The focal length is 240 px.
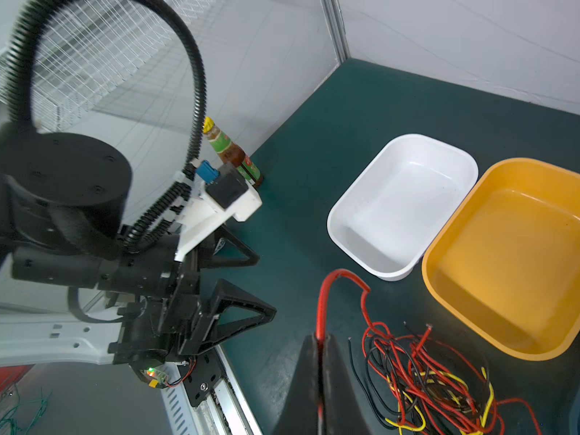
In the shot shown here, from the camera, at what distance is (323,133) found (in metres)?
0.631

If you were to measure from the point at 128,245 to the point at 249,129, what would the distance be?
555 mm

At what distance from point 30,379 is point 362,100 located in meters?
1.026

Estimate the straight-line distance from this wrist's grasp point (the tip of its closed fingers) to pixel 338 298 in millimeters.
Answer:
345

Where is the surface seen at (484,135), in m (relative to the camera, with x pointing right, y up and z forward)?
(0.382, 0.151, 0.428)

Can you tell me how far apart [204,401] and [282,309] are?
189 mm

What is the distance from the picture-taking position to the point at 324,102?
689 mm

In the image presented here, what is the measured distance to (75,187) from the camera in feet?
0.551

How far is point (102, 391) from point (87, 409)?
1.43 inches

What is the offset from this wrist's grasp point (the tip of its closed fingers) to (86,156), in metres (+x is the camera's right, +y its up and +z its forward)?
(-0.146, 0.087, 0.087)

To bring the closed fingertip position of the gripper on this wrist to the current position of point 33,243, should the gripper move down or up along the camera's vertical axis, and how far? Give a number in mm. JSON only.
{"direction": "up", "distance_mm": 32}

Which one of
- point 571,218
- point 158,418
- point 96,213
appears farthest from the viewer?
point 158,418

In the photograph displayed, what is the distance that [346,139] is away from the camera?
1.920ft

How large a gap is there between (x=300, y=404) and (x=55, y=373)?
83.4cm

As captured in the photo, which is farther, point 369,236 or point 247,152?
point 247,152

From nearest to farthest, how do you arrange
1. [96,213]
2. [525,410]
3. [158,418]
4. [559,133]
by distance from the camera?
1. [96,213]
2. [525,410]
3. [559,133]
4. [158,418]

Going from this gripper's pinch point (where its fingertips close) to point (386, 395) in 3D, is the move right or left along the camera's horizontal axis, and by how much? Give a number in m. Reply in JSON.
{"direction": "right", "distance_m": 0.125}

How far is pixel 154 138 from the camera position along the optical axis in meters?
0.598

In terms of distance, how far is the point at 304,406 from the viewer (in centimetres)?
6.3

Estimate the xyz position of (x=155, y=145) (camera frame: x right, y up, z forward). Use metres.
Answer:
(-0.307, 0.158, 0.609)

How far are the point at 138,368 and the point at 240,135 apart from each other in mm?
535

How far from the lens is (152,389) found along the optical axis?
0.504 m

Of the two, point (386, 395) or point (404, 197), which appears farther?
point (404, 197)

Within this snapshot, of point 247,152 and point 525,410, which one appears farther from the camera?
point 247,152

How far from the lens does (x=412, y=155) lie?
446mm

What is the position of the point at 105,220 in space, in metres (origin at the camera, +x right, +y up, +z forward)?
(-0.124, -0.001, 0.184)

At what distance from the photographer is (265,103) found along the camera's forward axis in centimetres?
70.5
